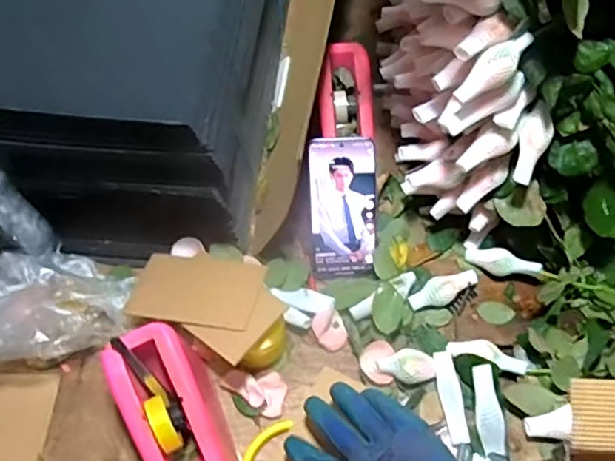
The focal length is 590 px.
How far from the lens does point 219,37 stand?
22.36 inches

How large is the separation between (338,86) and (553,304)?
1.169 ft

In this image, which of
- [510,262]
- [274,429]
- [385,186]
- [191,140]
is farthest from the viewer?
[385,186]

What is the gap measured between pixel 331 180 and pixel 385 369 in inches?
8.13

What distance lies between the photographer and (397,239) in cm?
69.0

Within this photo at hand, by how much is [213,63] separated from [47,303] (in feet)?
0.967

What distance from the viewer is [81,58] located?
0.554 m

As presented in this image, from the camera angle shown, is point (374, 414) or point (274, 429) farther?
point (274, 429)

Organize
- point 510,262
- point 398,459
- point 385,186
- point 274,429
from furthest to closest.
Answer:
point 385,186, point 510,262, point 274,429, point 398,459

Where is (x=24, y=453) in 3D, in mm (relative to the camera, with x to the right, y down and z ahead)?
(-275, 217, 603)

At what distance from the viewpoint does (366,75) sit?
0.716 m

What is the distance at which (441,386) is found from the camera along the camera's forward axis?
59.9cm

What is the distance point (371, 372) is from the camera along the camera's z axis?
60.6 cm

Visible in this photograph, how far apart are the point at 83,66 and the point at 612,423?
1.731 ft

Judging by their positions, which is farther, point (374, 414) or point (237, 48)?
point (237, 48)

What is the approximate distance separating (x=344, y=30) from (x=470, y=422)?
2.035ft

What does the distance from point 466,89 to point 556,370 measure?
0.291 metres

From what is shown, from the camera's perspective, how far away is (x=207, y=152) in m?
0.541

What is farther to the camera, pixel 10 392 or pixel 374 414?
pixel 10 392

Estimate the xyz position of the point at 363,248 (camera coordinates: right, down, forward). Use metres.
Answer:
(0.064, 0.021, 0.667)

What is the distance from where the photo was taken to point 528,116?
580 millimetres

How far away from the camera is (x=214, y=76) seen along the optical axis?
0.556m

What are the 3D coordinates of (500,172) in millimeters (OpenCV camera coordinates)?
(207, -62, 617)
